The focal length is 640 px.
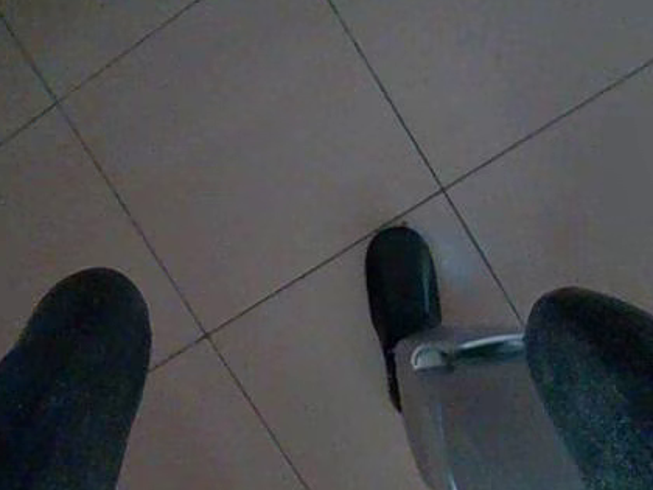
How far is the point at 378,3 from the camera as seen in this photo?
0.658 meters

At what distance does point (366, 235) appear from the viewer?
0.679m

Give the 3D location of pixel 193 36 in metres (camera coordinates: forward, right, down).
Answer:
(0.679, -0.140, -0.219)

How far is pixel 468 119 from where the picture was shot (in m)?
0.662

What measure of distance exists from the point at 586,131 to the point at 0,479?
677 millimetres

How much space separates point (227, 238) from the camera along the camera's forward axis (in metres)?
0.701

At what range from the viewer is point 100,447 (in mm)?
76

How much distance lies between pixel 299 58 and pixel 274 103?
52mm

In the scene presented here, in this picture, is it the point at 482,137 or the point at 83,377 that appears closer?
the point at 83,377

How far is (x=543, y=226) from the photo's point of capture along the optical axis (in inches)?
26.26

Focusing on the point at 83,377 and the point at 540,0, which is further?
the point at 540,0

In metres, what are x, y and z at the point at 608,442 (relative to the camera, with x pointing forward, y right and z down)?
(0.079, 0.036, 0.025)

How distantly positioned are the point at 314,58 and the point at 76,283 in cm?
60.4

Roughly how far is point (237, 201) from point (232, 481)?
32.6 centimetres

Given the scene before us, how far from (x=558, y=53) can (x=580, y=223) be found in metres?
0.171

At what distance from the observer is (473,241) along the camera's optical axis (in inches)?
26.62

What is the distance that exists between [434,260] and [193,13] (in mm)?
363

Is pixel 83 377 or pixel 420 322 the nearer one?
pixel 83 377

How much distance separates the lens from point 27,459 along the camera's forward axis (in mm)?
61

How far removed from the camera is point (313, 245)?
68.9 cm

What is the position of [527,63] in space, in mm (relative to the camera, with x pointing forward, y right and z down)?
(650, 201, -181)
